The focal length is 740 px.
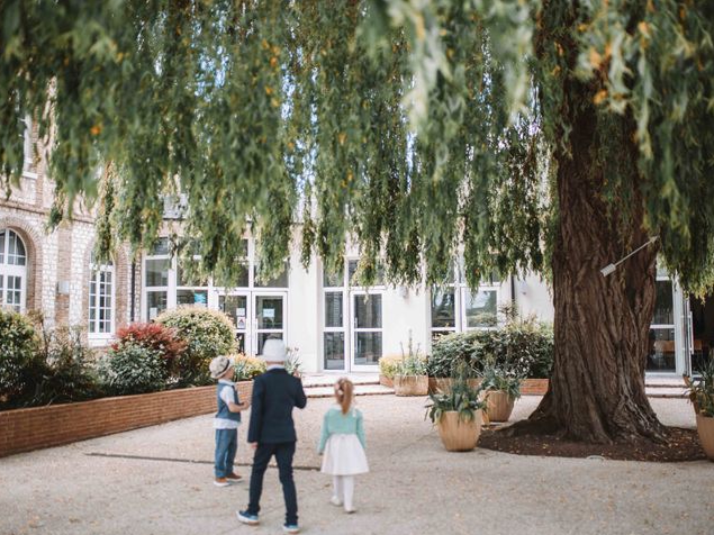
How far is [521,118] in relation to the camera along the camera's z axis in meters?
9.51

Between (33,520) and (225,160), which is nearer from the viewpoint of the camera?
(225,160)

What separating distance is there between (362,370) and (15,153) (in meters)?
16.6

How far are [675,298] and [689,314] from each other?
518 millimetres

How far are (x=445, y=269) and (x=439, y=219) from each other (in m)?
2.70

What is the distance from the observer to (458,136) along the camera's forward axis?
19.9ft

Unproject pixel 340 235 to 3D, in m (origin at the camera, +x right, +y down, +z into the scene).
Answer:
(-0.15, -0.29, 6.77)

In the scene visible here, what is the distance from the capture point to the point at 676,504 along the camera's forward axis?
6.31 meters

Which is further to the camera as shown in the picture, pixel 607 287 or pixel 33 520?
pixel 607 287

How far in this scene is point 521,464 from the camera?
8217 millimetres

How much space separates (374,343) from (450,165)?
14.3 meters

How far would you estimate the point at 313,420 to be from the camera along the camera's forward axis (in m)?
12.4

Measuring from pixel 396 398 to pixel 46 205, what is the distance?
31.5ft

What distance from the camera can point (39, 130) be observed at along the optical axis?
466 cm

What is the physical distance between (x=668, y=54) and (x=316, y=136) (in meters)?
3.23

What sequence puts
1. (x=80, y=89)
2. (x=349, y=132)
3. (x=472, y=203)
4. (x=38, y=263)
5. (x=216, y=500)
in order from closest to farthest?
(x=80, y=89)
(x=349, y=132)
(x=216, y=500)
(x=472, y=203)
(x=38, y=263)

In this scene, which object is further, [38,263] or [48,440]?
[38,263]

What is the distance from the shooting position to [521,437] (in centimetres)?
958

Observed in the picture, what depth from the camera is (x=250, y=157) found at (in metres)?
4.50

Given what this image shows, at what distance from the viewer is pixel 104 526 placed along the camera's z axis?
5.68 metres

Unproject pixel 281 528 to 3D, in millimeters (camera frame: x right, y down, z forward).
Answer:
(-570, 1976, 5567)

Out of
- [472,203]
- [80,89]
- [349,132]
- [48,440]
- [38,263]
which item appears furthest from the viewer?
[38,263]

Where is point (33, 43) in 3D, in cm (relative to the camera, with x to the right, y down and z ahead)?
(-192, -133, 436)
